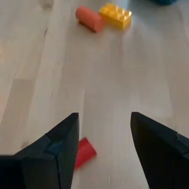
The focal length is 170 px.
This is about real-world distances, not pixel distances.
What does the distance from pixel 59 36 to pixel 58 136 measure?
33.4 centimetres

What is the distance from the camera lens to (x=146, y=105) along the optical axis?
0.909 feet

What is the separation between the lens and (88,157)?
0.228 m

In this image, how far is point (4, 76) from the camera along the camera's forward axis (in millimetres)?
330

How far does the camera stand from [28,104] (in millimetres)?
297

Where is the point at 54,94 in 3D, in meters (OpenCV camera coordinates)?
(-0.071, 0.000, 0.302)

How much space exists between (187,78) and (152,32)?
0.120 meters

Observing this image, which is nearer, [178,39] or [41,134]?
[41,134]

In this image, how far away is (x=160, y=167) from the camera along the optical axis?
73 millimetres

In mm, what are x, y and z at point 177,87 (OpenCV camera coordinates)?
(137, -11, 287)

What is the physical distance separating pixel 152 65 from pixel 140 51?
0.038m

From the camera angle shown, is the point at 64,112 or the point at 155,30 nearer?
the point at 64,112

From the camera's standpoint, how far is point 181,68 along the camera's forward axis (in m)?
0.302

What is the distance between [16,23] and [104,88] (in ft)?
0.922

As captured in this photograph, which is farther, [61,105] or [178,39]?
[178,39]

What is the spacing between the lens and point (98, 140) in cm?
25.8

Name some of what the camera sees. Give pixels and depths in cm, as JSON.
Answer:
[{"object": "small red cylinder", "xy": [84, 152], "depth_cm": 22.4}]

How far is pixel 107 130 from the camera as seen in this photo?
0.264 meters
